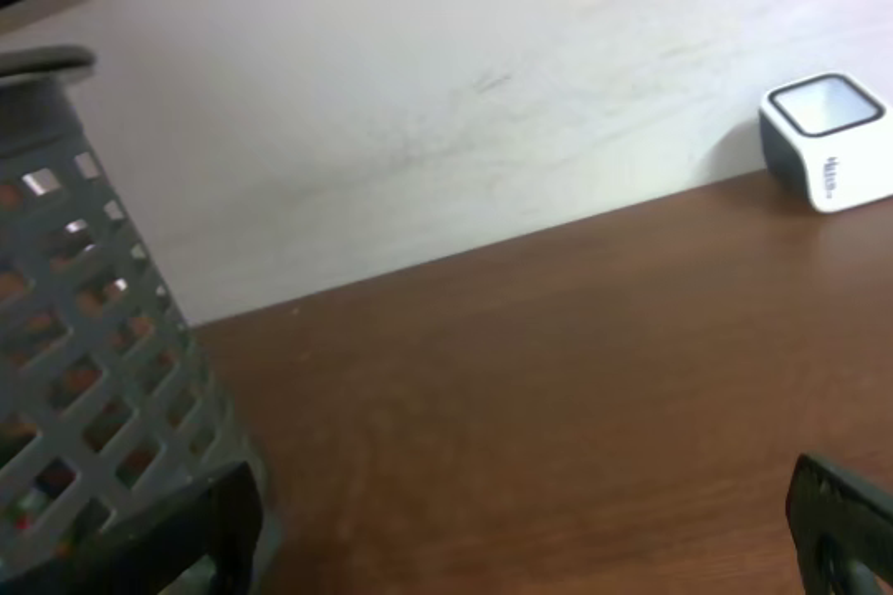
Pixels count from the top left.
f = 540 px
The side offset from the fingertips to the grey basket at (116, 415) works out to 7 inches to the left.
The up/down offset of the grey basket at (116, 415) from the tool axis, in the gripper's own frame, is 3 inches down.
